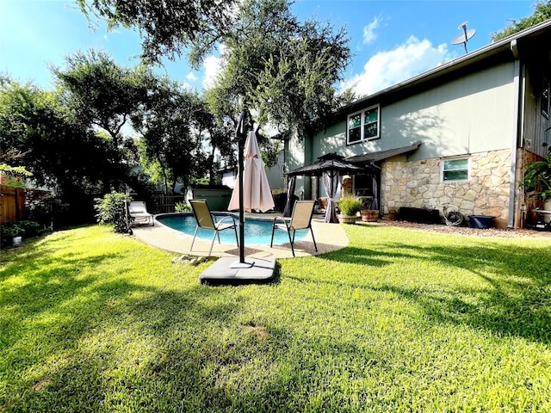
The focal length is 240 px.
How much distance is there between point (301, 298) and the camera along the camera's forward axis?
294cm

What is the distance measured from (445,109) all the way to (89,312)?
12.5 metres

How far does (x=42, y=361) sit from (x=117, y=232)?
7.20 meters

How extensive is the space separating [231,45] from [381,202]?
1044 centimetres

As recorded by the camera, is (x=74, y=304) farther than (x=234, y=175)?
No

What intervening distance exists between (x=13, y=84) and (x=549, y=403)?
1877 centimetres

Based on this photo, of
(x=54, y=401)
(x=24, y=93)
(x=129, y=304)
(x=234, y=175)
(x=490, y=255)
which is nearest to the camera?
(x=54, y=401)

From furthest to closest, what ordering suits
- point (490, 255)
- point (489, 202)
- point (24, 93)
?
point (24, 93), point (489, 202), point (490, 255)

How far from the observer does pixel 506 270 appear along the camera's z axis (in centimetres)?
390

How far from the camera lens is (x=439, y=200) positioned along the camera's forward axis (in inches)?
391

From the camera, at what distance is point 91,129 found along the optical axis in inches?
591

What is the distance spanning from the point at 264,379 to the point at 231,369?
279 mm

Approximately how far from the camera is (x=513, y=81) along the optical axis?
8.00 m

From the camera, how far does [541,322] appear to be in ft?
7.96

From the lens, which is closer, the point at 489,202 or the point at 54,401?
the point at 54,401

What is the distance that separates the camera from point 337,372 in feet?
5.93

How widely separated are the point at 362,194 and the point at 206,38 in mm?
10113

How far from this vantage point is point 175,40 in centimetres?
628

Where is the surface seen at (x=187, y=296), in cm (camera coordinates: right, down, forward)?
(-111, 113, 306)

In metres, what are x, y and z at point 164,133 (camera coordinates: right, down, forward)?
(-8.02, -5.24, 17.56)

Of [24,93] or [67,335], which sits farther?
[24,93]

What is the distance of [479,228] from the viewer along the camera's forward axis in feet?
27.7

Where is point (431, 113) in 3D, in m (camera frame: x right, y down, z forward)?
(6.60, -3.94, 10.30)
